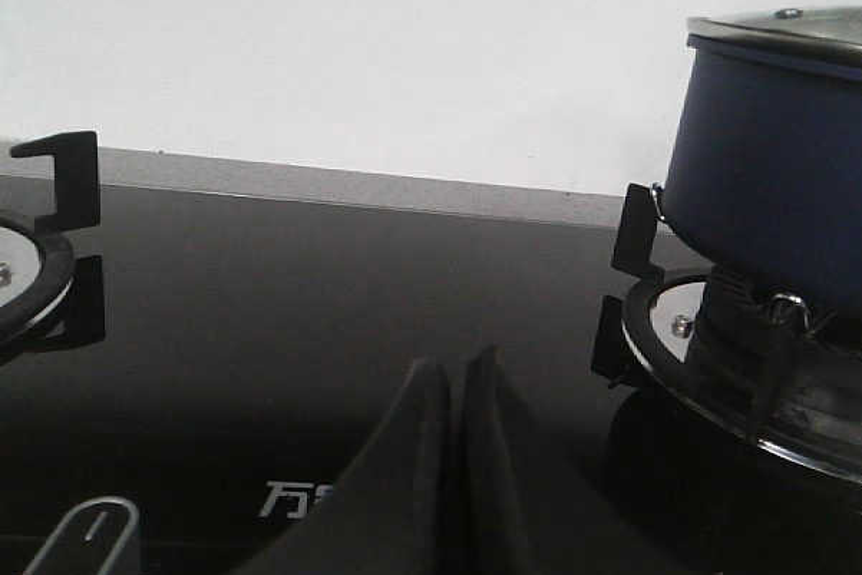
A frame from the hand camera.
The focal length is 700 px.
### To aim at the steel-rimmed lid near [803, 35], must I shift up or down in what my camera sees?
Up

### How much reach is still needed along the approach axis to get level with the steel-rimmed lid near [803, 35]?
About 0.152m

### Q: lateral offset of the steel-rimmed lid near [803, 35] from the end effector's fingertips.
Right: 0.121m

